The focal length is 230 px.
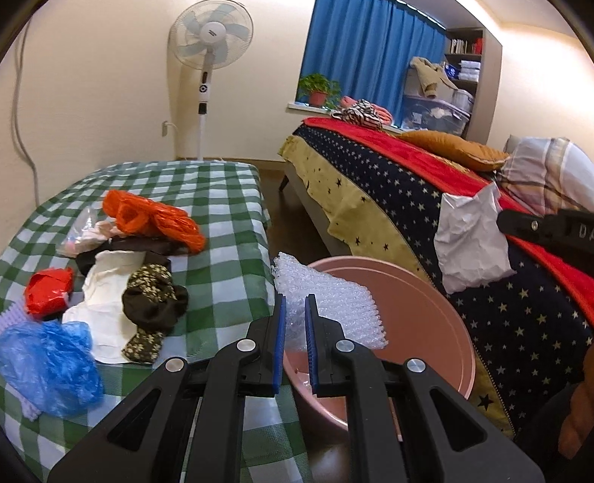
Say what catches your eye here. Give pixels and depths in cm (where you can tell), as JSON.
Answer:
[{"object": "red bag", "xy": [48, 291]}, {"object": "green checked table", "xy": [221, 185], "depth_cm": 41.8}, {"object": "orange bag", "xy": [153, 219], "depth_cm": 23.2}, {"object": "standing fan", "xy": [209, 35]}, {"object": "pink basin", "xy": [428, 329], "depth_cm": 28.4}, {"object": "dark floral cloth", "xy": [153, 298], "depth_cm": 15.3}]

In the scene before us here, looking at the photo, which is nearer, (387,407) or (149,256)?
(387,407)

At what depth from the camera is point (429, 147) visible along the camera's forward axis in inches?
30.66

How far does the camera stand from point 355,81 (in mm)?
1858

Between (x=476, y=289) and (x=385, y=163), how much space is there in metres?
0.298

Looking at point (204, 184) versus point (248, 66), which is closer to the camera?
point (204, 184)

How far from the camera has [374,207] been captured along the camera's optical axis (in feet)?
1.454

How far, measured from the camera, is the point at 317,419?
0.464ft

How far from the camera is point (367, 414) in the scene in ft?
0.152

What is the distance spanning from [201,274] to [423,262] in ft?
1.018

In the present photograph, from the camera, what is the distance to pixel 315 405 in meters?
0.143

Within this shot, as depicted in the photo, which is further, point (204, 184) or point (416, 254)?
point (204, 184)

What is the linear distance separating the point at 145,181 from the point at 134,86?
55.4cm

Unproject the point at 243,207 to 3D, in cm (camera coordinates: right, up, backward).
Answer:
(-8.4, 5.3, -35.8)

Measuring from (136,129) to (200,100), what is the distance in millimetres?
496

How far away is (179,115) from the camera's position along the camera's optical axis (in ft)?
3.988

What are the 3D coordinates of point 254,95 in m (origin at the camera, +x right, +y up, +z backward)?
(-0.278, 0.948, -1.281)

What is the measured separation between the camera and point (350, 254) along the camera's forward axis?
0.539m
